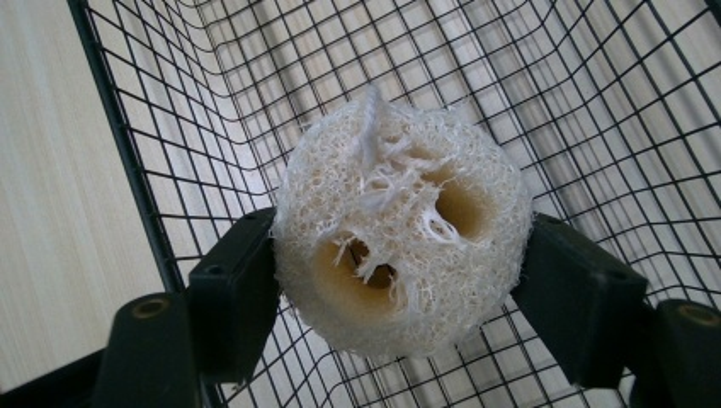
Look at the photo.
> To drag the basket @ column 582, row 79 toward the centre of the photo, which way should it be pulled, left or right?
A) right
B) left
B) left
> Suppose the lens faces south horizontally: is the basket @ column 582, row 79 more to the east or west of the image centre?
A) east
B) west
B) west
